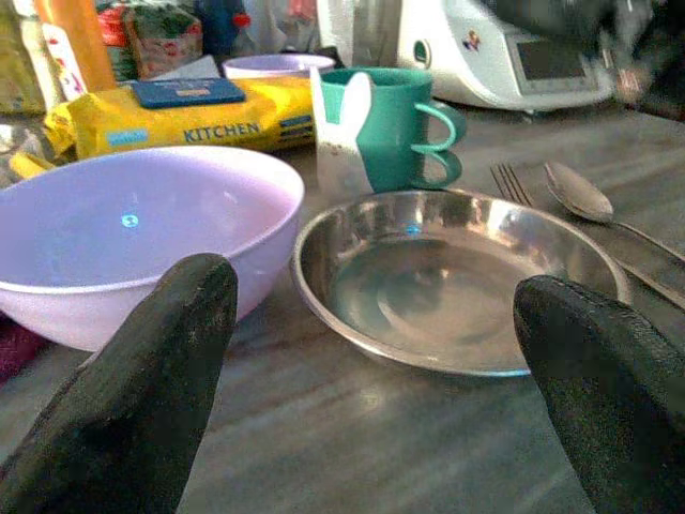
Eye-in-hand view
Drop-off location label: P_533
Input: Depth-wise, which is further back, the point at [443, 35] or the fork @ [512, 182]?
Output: The point at [443, 35]
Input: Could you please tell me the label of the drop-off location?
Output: P_533
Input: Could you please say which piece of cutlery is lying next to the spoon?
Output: The fork is lying next to the spoon.
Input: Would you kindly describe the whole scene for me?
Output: A large lavender bowl and a shallow, shiny metal dish sit on a greyish surface, with two dark gripper fingers in the foreground. Behind them are a teal mug with a white rabbit-ear shape in front, a yellow packet and a white appliance with a dark screen. A fork and a spoon lie on the right.
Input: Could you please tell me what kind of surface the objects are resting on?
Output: A greyish tabletop or countertop
